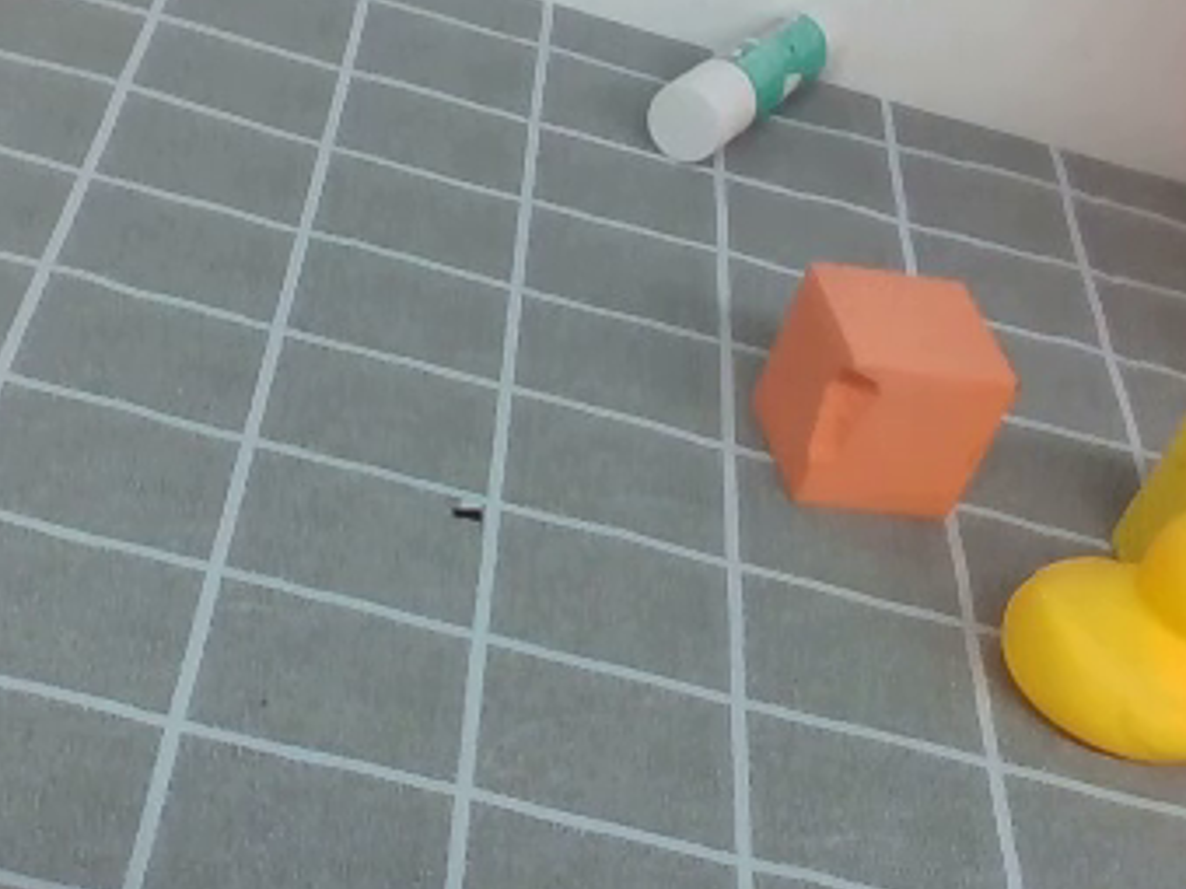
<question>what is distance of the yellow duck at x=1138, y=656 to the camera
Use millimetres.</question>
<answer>Looks like 401 millimetres.</answer>
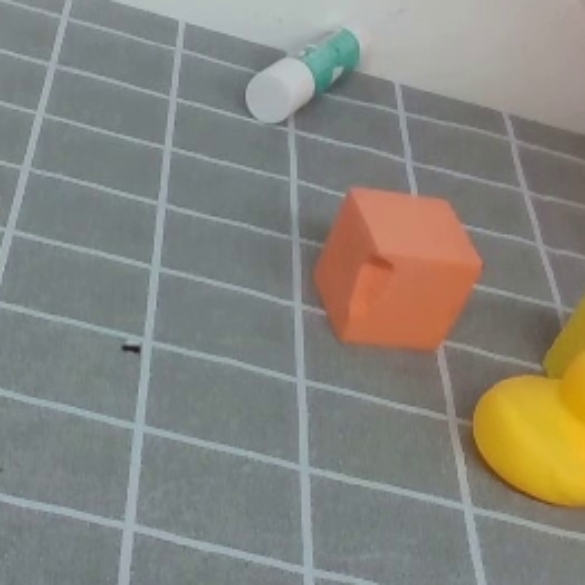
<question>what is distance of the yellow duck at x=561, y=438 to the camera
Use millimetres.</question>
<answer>Looks like 400 millimetres.</answer>
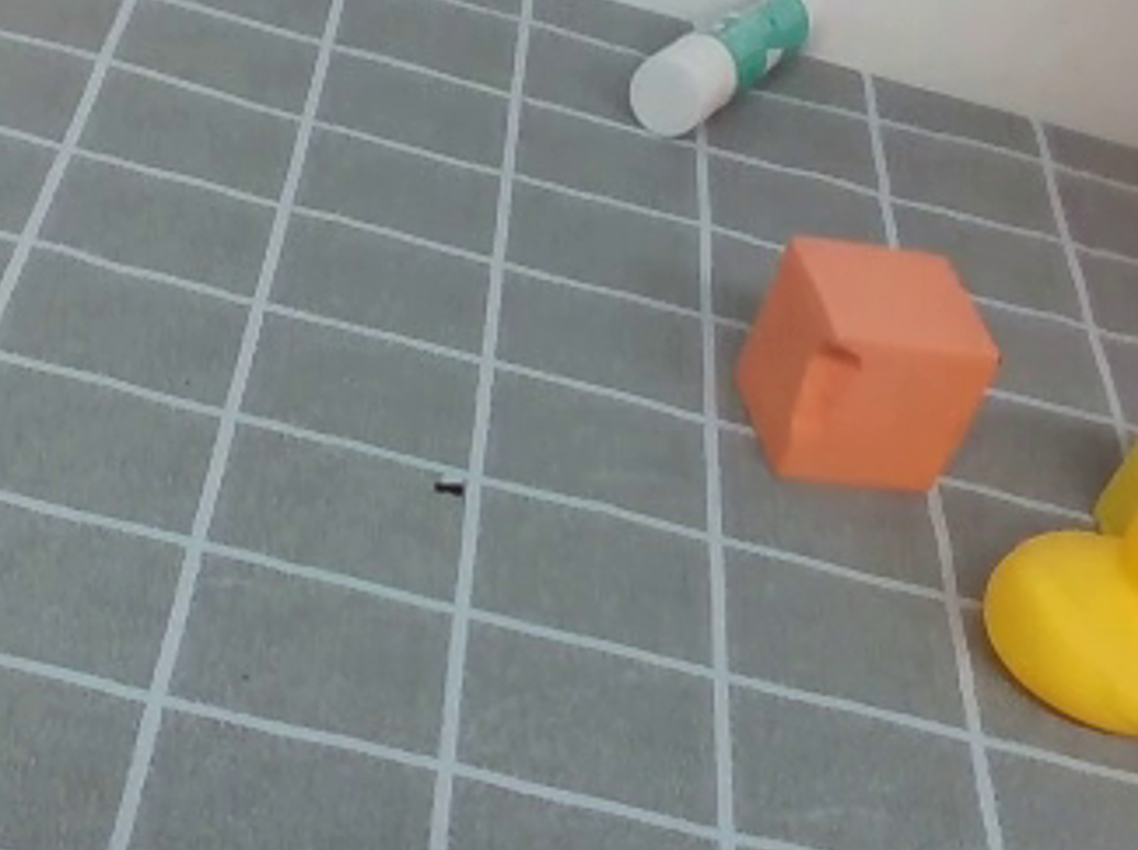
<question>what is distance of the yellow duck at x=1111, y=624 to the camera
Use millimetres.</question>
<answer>Looks like 401 millimetres.</answer>
